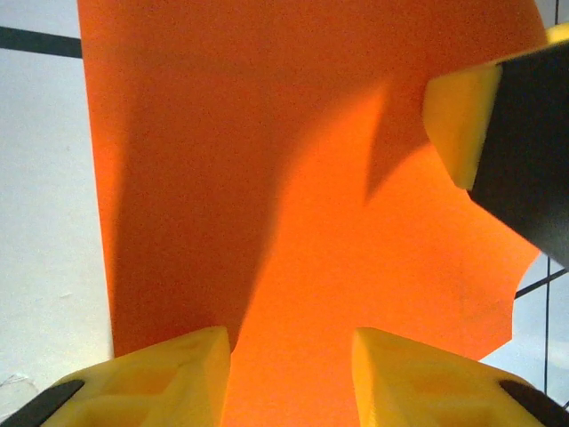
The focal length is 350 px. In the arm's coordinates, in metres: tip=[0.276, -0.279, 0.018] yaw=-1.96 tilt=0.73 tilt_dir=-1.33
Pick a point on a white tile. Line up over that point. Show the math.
White tile: pixel (54, 306)
Spot straight below the gripper: (263, 329)
Error right in the image ≈ -0.051 m
Error up in the image ≈ 0.017 m
Image right, in the arm's axes = (cos(yaw), sin(yaw)) = (cos(-1.96), sin(-1.96)) = (-0.379, -0.925)
Image up, in the arm's axes = (-sin(yaw), cos(yaw)) = (0.925, -0.379)
Move = error right * image right + error up * image up = -0.051 * (-0.379, -0.925) + 0.017 * (0.925, -0.379) = (0.035, 0.041) m
Target = tip + move = (0.276, -0.279) + (0.035, 0.041) = (0.311, -0.238) m
Length of the move = sqrt(0.035^2 + 0.041^2) = 0.054 m
Lined up before the move (within 0.02 m)? 0.054 >= 0.02, so no
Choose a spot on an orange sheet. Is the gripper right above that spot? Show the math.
Orange sheet: pixel (281, 205)
Spot straight below the gripper: (263, 329)
Error right in the image ≈ 0.005 m
Error up in the image ≈ 0.037 m
Image right, in the arm's axes = (cos(yaw), sin(yaw)) = (cos(-1.96), sin(-1.96)) = (-0.379, -0.925)
Image up, in the arm's axes = (-sin(yaw), cos(yaw)) = (0.925, -0.379)
Move = error right * image right + error up * image up = 0.005 * (-0.379, -0.925) + 0.037 * (0.925, -0.379) = (0.032, -0.019) m
Target = tip + move = (0.276, -0.279) + (0.032, -0.019) = (0.308, -0.298) m
Length of the move = sqrt(0.032^2 + (-0.019)^2) = 0.037 m
Lined up (within 0.02 m)? 0.037 >= 0.02, so no
